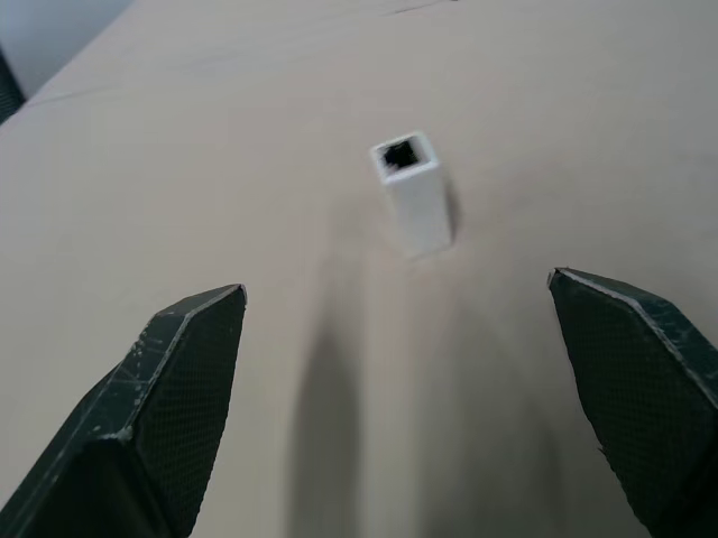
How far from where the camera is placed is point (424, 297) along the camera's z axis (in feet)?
0.43

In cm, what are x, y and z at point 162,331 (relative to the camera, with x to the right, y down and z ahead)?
(-3.1, 1.0, 7.0)

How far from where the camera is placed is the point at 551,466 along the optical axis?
92 millimetres

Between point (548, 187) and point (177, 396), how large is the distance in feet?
0.42

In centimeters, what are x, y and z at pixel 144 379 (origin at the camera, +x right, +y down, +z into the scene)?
(-3.0, 1.5, 6.1)

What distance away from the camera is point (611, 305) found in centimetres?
7.5

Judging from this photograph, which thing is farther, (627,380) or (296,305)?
(296,305)

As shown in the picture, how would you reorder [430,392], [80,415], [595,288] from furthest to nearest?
1. [430,392]
2. [595,288]
3. [80,415]

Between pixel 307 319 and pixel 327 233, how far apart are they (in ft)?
0.12

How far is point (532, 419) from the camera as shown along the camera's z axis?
100 millimetres

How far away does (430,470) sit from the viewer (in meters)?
0.10

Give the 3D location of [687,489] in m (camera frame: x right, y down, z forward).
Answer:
(0.046, 0.031, 0.061)

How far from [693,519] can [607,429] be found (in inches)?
0.66

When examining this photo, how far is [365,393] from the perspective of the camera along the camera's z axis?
11.8cm

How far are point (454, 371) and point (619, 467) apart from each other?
0.151 feet

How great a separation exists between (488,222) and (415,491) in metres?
0.08

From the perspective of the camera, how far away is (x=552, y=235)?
0.431 ft

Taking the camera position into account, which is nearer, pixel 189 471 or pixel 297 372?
pixel 189 471

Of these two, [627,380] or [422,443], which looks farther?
[422,443]

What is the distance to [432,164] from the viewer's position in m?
0.13

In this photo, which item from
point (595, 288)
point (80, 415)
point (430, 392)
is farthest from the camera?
point (430, 392)

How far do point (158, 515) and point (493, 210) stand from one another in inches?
4.88

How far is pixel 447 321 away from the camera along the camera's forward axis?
0.12 metres
